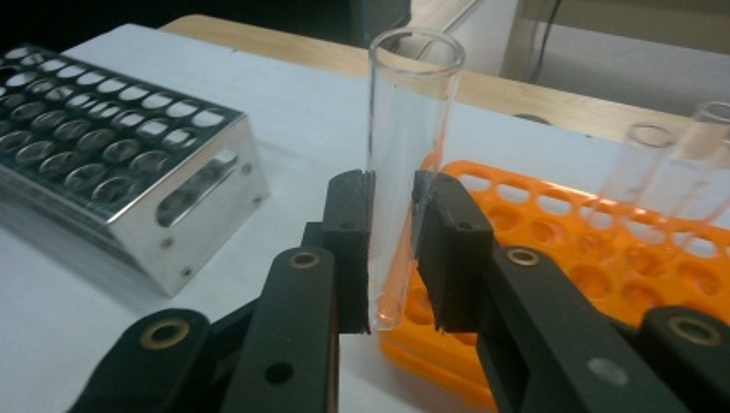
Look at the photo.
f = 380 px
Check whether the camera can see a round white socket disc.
No.
